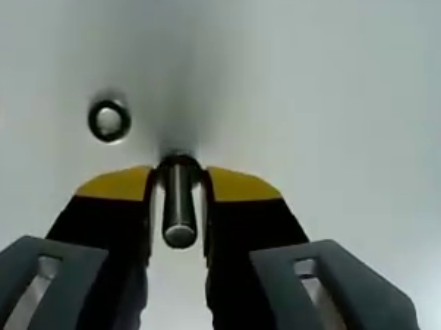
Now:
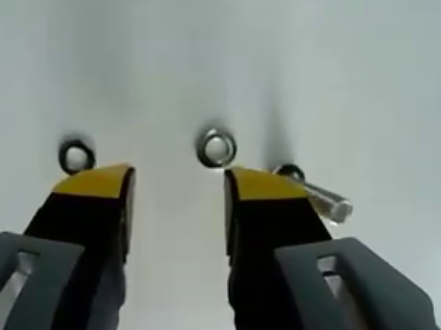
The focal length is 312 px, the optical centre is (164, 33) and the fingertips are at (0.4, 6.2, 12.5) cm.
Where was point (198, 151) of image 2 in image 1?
[90, 120]
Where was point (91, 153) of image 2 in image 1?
out of view
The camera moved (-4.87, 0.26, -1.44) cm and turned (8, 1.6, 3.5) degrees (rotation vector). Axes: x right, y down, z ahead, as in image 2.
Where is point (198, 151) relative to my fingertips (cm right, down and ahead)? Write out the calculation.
In image 1: (90, 120)
Lens distortion: small
With the camera's turn undone = (90, 120) rotated by (-8, -1.6, -3.5) degrees = (84, 175)
Shift in x = 84 − 198 = -114 px
Pixels from centre = 84 − 164 = -80 px
Depth = (focal length × move right − pixels from centre × move ahead) ÷ shift = (312 × (-4.87) − (-80) × (-1.44)) ÷ (-114) = (-1519.44 − 115.2) ÷ (-114) = -1634.64 ÷ (-114) = 14.3 cm
Right of the camera ≈ 1.7 cm
Down from the camera ≈ 5.8 cm
Offset = (right, down, depth) − fingertips = (1.7, 5.8, 14.3) − (0.4, 6.2, 12.5) = (1.3, -0.4, 1.8) cm
Between the fingers? no
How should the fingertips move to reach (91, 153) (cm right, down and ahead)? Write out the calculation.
In image 1: out of view, so can't triangulate
Depth by eye ≈ 14.0 cm
Right of the camera ≈ -3.5 cm
Down from the camera ≈ 5.8 cm
Offset = (right, down, depth) − fingertips = (-3.5, 5.8, 14.0) − (0.4, 6.2, 12.5) = (-3.9, -0.4, 1.5) cm
Between the fingers? maybe
